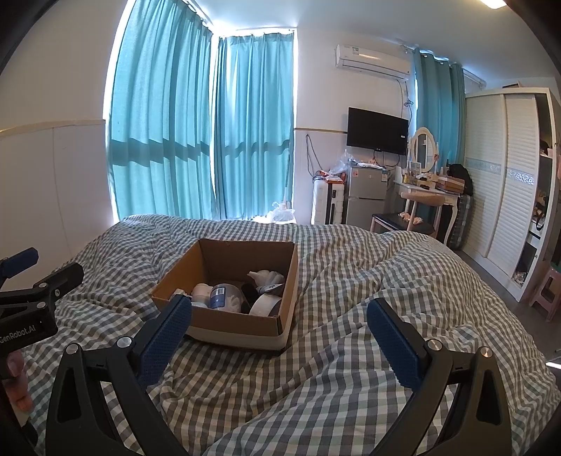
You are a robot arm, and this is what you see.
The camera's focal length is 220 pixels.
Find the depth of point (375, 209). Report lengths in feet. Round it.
Roughly 7ft.
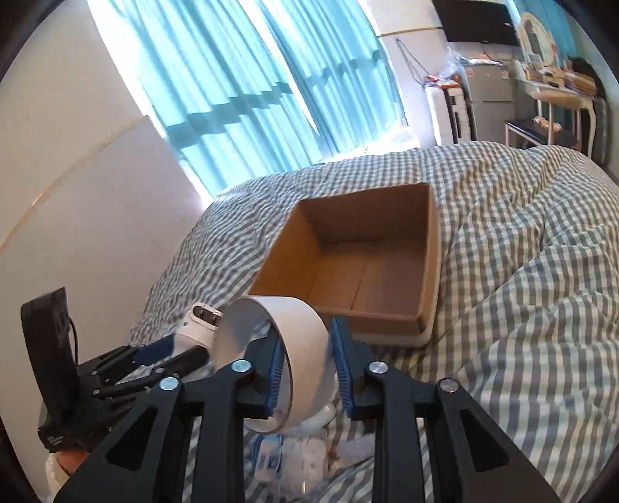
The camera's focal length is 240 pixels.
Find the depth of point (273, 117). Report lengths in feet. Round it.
Roughly 5ft.
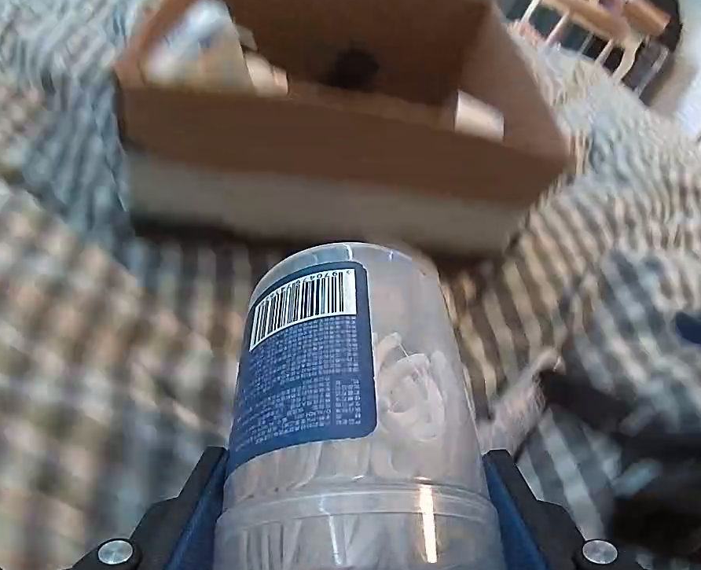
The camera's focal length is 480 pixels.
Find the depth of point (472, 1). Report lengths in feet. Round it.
Roughly 1ft.
